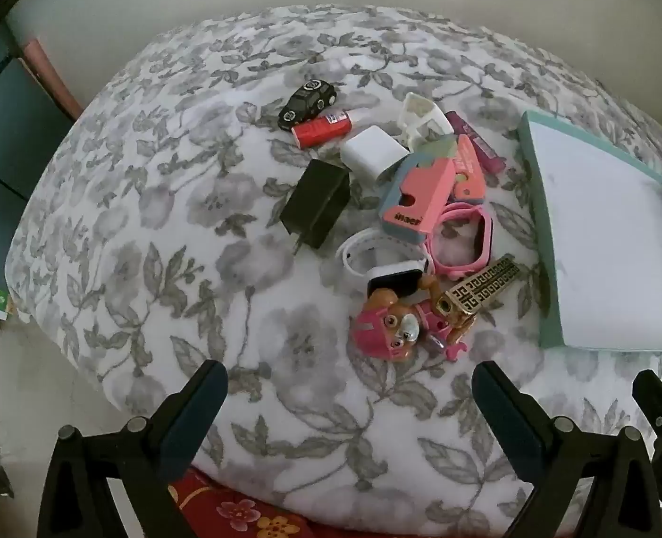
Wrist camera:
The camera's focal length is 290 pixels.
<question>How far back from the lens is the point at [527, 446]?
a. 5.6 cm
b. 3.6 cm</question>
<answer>a.</answer>
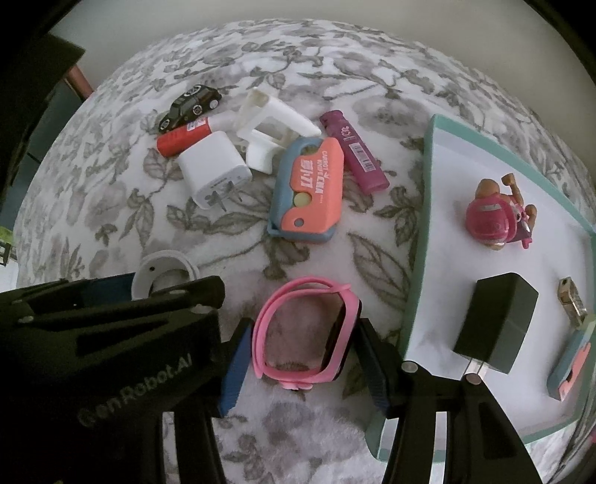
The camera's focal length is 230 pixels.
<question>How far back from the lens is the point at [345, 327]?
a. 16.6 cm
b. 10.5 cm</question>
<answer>b.</answer>
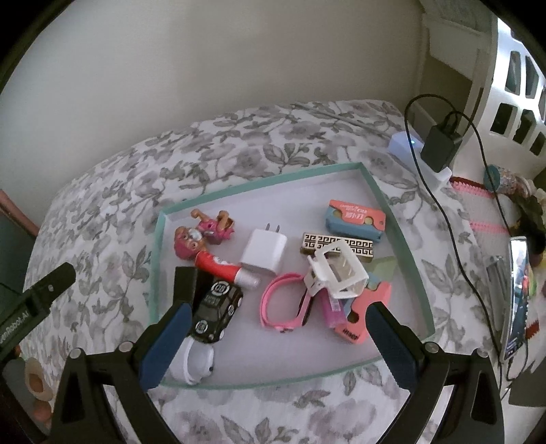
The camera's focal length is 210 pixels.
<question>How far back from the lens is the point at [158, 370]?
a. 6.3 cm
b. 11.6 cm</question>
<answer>a.</answer>
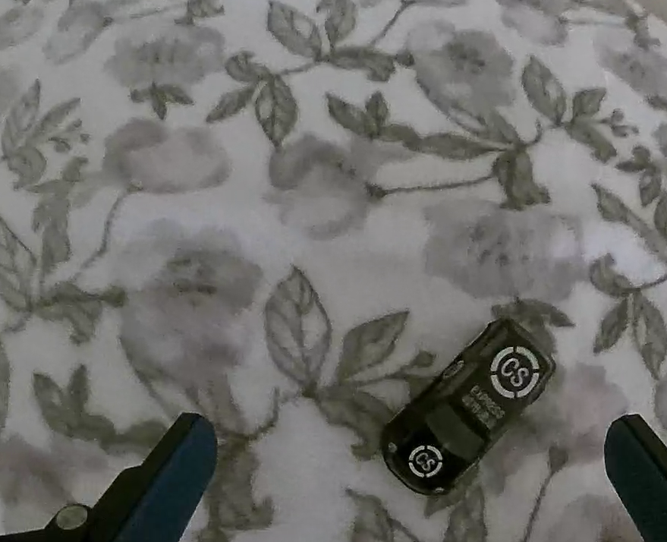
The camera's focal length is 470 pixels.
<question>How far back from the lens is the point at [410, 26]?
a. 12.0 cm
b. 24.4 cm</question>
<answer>b.</answer>
